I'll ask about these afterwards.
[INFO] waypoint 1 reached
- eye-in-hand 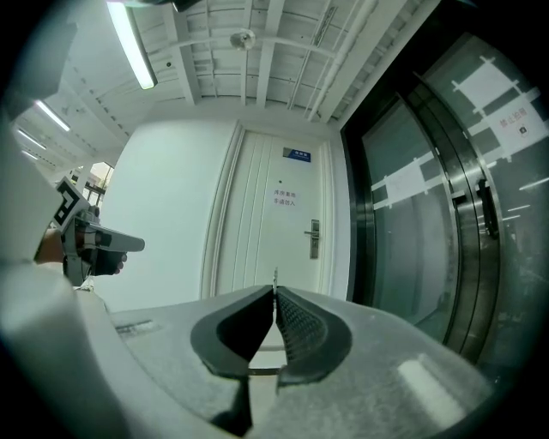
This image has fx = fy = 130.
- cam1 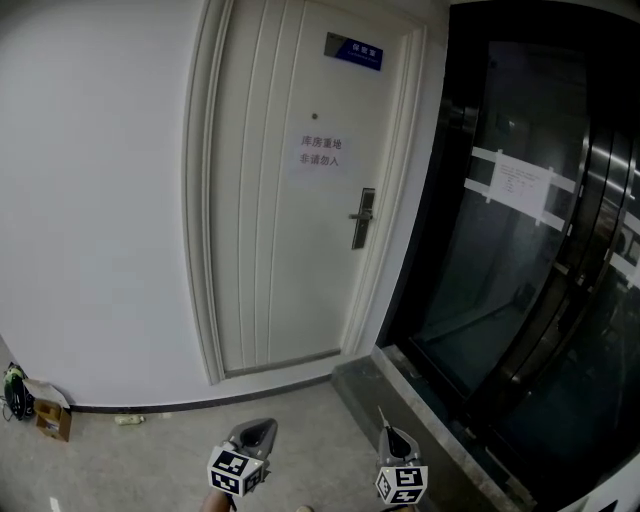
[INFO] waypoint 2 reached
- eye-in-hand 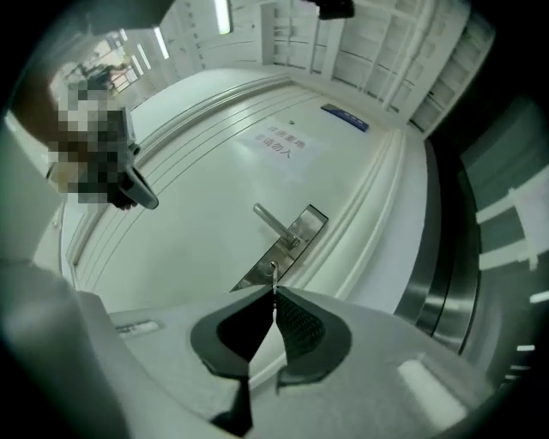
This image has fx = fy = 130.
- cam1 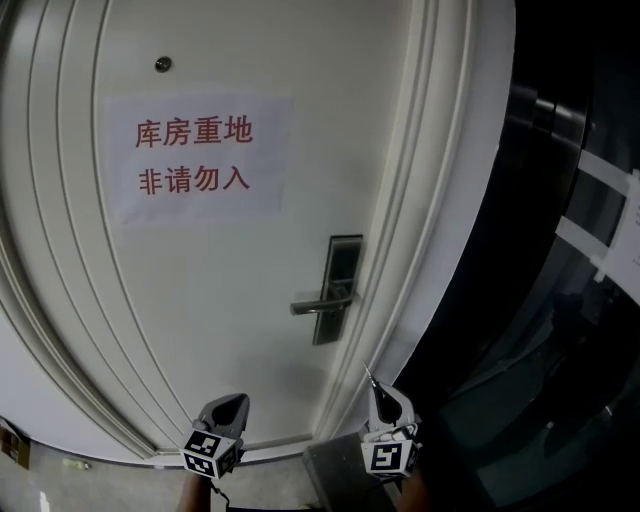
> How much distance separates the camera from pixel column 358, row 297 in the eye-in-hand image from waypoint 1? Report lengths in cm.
90.4 cm.
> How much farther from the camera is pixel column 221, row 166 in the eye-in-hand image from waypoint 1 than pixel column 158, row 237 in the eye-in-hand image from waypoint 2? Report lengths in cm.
66.9 cm.
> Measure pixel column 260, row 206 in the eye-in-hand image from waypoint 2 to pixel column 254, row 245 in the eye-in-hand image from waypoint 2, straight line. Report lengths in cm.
10.6 cm.
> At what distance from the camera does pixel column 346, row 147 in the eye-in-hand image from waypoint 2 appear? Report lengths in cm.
46.2 cm.
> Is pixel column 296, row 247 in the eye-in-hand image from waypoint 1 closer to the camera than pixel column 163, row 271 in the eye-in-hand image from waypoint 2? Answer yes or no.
No.
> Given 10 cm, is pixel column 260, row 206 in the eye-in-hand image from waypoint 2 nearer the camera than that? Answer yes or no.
No.
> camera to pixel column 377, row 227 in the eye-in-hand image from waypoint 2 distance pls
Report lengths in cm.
28.9 cm.
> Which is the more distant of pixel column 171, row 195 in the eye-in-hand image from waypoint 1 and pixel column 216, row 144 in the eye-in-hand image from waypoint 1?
Pixel column 216, row 144 in the eye-in-hand image from waypoint 1.
